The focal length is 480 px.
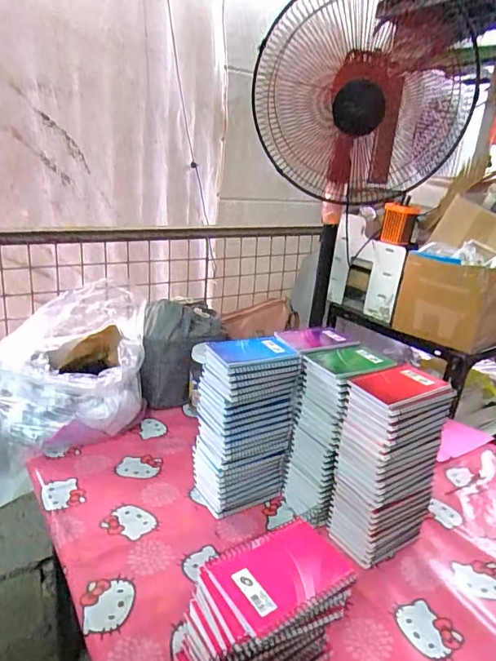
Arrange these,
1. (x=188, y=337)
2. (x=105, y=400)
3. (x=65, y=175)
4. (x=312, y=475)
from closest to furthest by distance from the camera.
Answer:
1. (x=312, y=475)
2. (x=105, y=400)
3. (x=188, y=337)
4. (x=65, y=175)

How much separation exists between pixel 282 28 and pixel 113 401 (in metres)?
0.792

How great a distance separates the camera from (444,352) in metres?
1.157

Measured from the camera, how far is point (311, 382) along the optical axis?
2.569 feet

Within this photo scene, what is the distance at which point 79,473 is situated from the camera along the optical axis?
880mm

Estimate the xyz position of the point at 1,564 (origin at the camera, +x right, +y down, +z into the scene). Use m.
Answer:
(-0.575, 0.544, 1.114)

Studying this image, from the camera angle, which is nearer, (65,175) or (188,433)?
(188,433)

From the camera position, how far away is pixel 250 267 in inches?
54.27

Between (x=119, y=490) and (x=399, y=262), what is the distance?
93.1 centimetres

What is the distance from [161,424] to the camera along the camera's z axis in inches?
41.24

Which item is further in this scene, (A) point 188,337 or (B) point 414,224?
(B) point 414,224

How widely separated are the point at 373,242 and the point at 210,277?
46.4 cm

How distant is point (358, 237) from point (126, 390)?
80.7 cm

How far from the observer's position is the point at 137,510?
80.1cm

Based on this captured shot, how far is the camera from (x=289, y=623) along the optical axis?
0.441 metres

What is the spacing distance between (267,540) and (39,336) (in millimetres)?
711

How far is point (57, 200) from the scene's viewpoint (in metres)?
1.769

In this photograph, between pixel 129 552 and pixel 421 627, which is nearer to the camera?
pixel 421 627

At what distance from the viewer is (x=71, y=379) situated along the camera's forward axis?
0.929 meters

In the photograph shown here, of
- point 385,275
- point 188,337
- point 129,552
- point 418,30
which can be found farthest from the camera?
point 418,30

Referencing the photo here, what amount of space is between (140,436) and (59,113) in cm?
134.7

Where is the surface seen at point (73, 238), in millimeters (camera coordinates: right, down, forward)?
(-373, -196, 1021)

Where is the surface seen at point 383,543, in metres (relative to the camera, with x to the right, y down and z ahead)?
(0.208, 0.327, 0.734)
